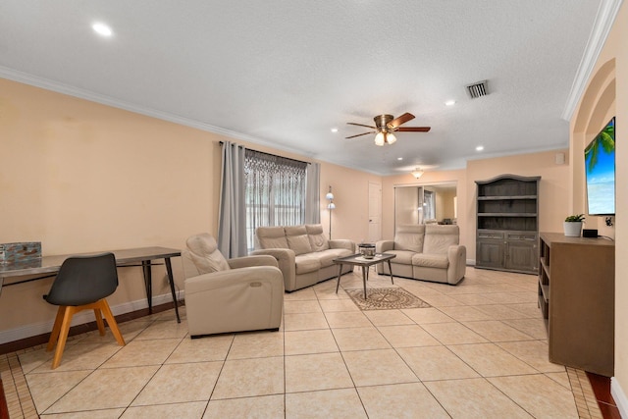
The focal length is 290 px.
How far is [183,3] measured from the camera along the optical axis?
1.78 metres

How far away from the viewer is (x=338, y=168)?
692cm

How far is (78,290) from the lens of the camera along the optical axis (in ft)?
7.65

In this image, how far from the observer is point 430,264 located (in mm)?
4766

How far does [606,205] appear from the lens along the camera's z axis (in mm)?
2271

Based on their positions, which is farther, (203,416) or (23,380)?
(23,380)

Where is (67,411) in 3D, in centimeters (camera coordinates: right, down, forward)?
(-148, 121, 172)

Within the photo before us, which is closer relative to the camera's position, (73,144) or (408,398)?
(408,398)

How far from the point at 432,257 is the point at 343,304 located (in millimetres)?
2006

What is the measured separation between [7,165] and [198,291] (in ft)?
6.84

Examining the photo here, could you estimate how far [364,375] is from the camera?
6.82 ft

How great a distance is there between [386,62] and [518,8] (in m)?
0.93

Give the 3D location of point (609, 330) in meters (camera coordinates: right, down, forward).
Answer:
(2.10, 0.86, 2.04)

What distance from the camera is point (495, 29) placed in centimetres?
201

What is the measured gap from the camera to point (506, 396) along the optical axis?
1.83 meters

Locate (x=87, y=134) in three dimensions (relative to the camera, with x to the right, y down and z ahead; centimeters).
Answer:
(-245, -81, 310)

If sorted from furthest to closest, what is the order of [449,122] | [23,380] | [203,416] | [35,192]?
[449,122] → [35,192] → [23,380] → [203,416]

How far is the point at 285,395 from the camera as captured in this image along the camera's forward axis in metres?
1.85

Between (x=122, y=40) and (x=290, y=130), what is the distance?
8.30 feet

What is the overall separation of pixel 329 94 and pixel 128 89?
2.12m

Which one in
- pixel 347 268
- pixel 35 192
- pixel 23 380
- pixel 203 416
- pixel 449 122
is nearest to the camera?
pixel 203 416

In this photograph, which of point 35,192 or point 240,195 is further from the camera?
point 240,195

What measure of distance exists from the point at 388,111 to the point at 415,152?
103 inches
